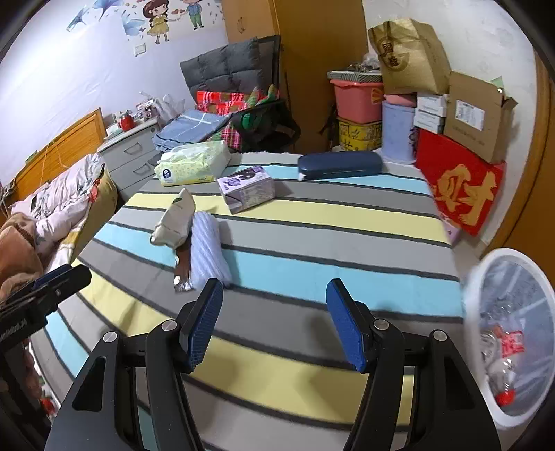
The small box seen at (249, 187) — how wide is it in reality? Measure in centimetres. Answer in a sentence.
The small box seen at (249, 187) is approximately 7.0 centimetres in width.

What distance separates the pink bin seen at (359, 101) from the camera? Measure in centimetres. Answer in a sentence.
In camera coordinates, the pink bin seen at (359, 101) has a depth of 74.7 centimetres.

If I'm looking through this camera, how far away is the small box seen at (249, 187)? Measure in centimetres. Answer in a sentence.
In this image, the depth of the small box seen at (249, 187) is roughly 27.8 centimetres.

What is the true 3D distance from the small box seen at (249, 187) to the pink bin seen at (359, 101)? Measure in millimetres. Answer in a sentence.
The real-world distance between the small box seen at (249, 187) and the pink bin seen at (359, 101) is approximately 799 millimetres.

